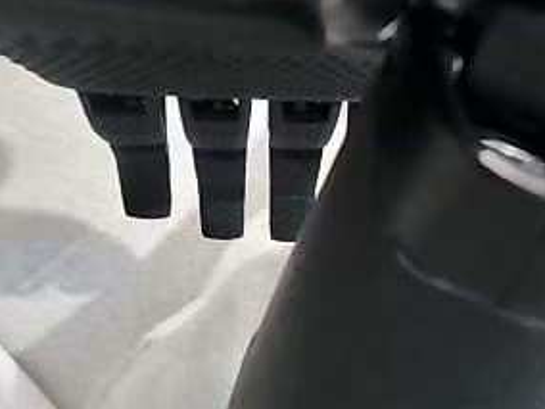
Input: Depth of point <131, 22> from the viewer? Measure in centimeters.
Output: 6.5
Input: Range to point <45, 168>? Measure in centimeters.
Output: 30.0
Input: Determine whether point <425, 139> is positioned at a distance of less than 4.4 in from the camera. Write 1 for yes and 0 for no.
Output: 1
